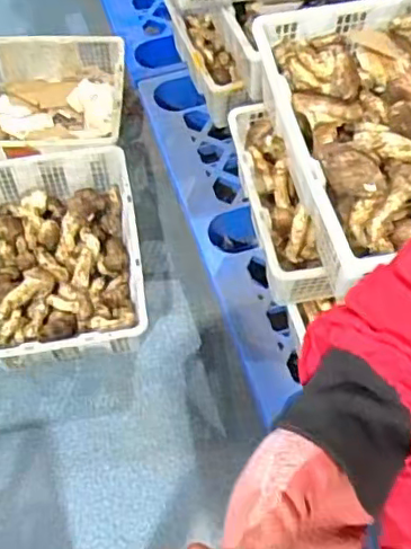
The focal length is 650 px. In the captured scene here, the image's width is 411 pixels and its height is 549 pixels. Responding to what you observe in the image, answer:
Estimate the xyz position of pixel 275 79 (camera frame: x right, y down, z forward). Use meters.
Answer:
(0.107, -0.298, 0.970)

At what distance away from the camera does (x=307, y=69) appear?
96.6 cm

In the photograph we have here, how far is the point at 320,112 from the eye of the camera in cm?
94.2

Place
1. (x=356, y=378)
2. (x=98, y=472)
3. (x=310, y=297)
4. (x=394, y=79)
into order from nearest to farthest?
(x=356, y=378)
(x=394, y=79)
(x=310, y=297)
(x=98, y=472)

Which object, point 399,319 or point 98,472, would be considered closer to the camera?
point 399,319

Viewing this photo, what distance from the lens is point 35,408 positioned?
1338 millimetres

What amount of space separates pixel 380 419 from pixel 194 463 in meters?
1.006

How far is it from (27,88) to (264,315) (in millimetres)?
891

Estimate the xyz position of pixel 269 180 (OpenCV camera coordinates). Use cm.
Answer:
(11.2, -16.3, 112.0)

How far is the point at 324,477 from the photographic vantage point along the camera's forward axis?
12.87 inches

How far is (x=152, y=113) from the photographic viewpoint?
60.04 inches

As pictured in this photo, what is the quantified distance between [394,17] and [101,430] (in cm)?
94.4

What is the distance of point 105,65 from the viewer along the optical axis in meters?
1.654

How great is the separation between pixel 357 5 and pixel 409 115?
246mm

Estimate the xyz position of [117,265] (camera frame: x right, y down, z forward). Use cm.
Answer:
(-19.8, -2.1, 145.6)

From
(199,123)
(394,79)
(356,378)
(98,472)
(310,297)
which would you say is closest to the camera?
(356,378)

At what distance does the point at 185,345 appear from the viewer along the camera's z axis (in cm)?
139.0

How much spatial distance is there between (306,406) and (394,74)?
70.9cm

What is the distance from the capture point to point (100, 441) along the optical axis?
52.13 inches

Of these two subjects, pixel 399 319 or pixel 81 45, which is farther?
pixel 81 45

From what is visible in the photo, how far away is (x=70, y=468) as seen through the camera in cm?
130.2

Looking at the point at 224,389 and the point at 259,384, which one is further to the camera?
the point at 224,389

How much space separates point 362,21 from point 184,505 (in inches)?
36.73
